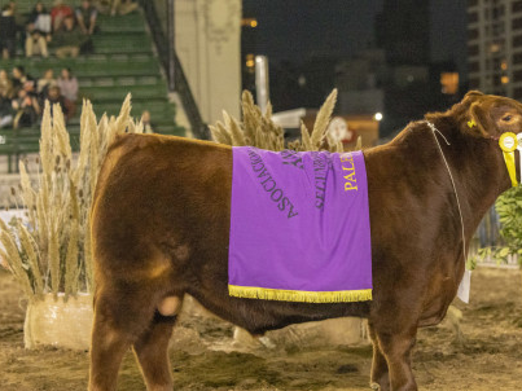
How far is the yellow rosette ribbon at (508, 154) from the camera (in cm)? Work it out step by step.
Edge pixels: (506, 132), (515, 186)
True size ~ 28.0 cm
Size in pixels = sqrt((515 - 506)**2 + (186 - 132)**2) = 55 px
Focal length ~ 920 px
Depth = focal length * true size / size in pixels = 920 * 28.0 / 55 = 468.4 cm
